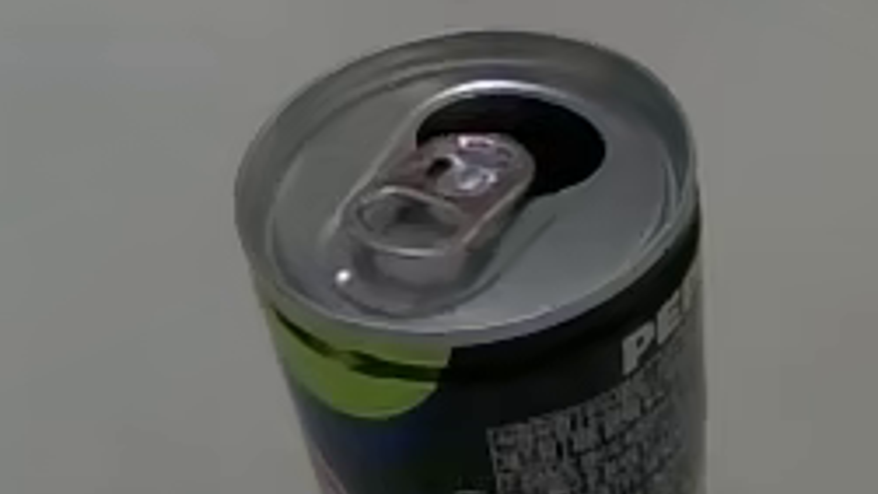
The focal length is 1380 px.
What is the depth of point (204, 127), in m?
0.33
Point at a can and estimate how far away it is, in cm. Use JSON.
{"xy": [491, 450], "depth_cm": 15.1}
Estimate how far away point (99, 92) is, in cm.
33.7
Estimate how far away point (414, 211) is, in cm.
15.4
